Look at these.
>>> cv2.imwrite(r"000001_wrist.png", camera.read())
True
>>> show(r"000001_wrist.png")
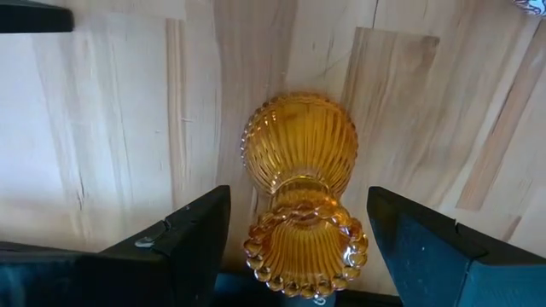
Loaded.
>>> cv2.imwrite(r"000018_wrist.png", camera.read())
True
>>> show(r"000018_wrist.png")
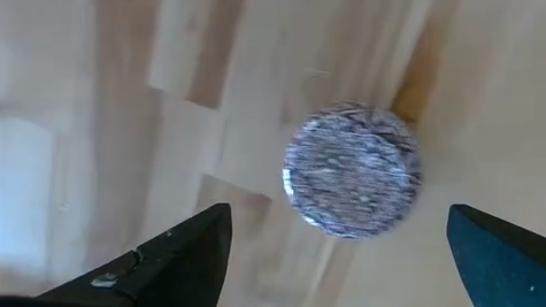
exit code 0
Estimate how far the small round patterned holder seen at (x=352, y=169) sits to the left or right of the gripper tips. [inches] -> Right 0.4 inches.
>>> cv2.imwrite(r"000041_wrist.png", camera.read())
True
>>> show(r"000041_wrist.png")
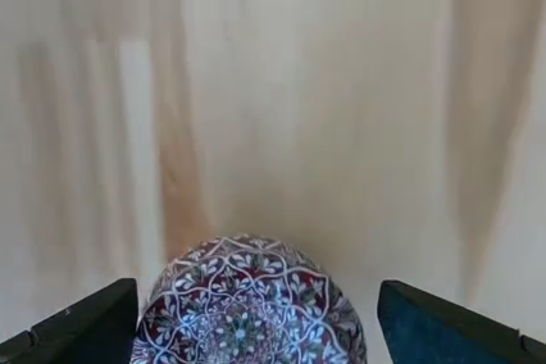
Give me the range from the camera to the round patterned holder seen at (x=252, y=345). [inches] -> 4.0 inches.
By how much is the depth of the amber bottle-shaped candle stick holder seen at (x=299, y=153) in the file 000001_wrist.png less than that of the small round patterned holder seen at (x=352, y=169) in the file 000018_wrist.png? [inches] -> 1.4 inches.
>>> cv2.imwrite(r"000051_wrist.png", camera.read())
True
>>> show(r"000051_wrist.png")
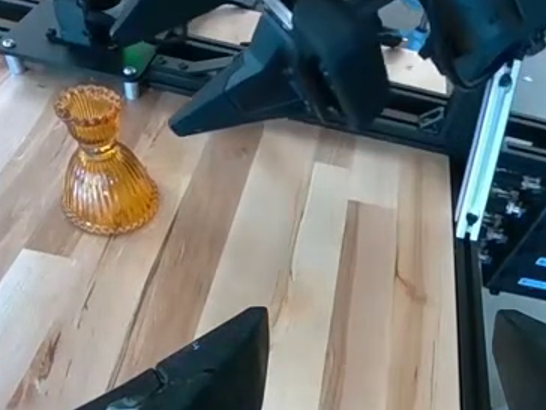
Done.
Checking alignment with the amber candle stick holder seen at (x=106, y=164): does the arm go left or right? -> Left.
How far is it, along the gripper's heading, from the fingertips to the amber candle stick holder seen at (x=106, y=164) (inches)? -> 9.4 inches.
